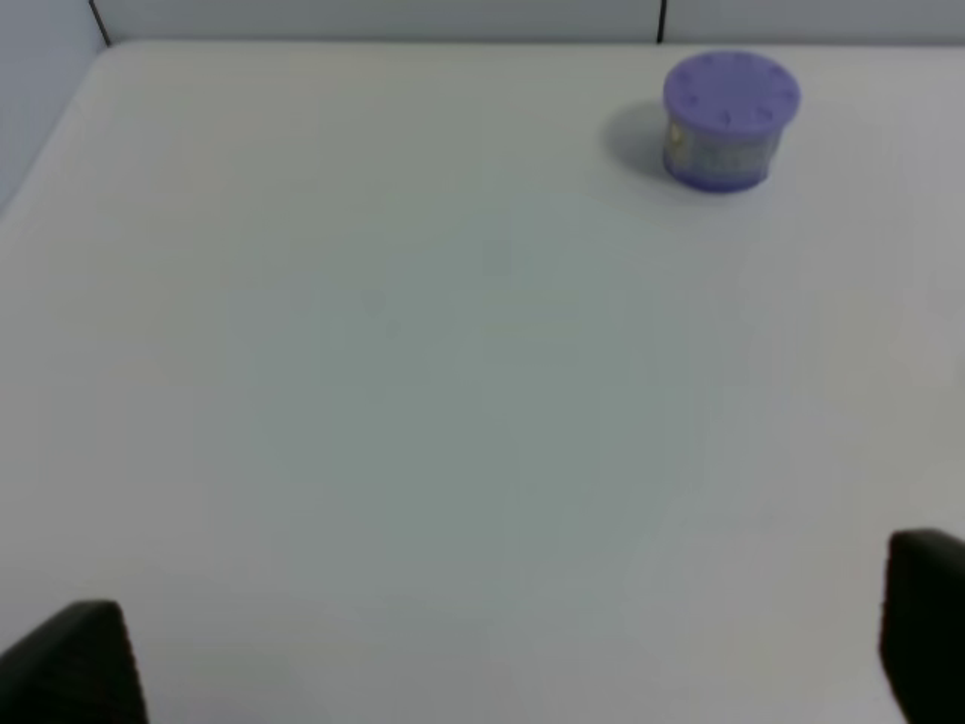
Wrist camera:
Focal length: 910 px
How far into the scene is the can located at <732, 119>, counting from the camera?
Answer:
52.4 cm
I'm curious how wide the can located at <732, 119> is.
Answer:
6.8 cm
